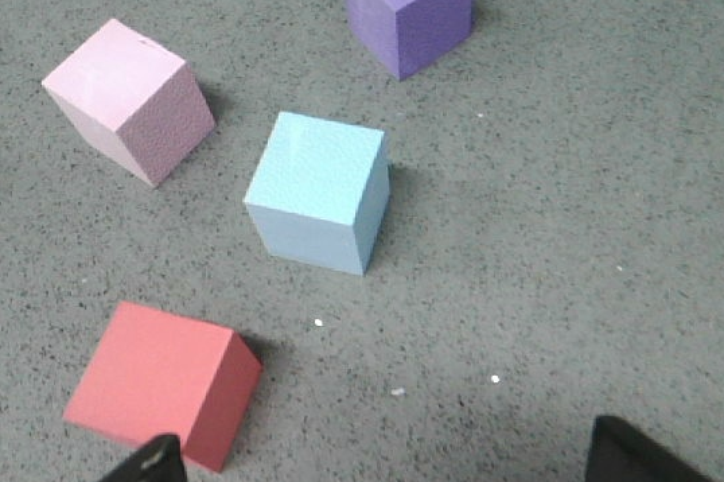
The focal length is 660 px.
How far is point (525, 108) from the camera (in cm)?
43.0
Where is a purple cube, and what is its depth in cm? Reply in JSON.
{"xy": [407, 26], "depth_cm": 40.5}
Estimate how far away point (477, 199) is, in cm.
40.5
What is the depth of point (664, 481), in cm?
9.1
